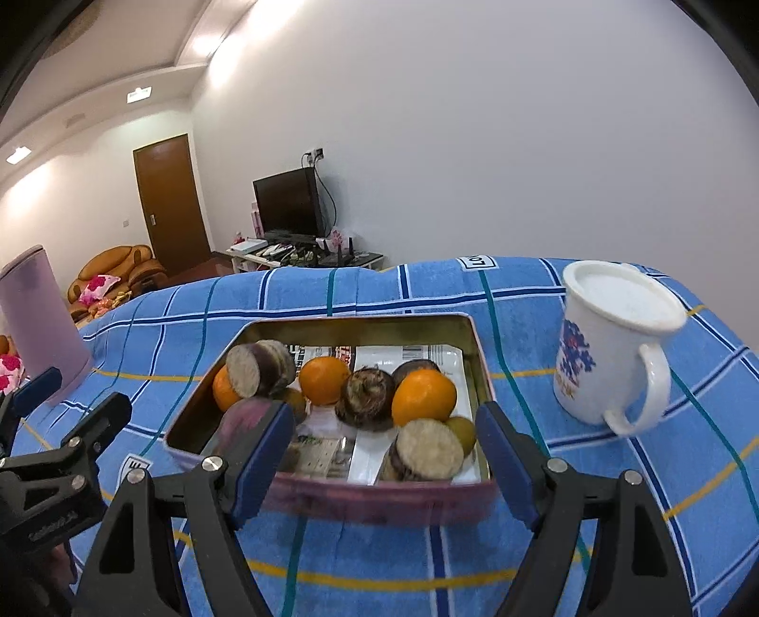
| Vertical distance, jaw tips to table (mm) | 66 |
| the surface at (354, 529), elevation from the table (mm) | 0 |
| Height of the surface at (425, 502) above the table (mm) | 35 |
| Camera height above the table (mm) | 165 |
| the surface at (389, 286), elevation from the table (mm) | 50 |
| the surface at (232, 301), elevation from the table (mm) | 48 |
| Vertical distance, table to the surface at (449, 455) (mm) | 35 |
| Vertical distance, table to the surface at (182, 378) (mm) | 0 |
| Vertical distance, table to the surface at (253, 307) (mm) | 41 |
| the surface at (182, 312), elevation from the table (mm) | 44 |
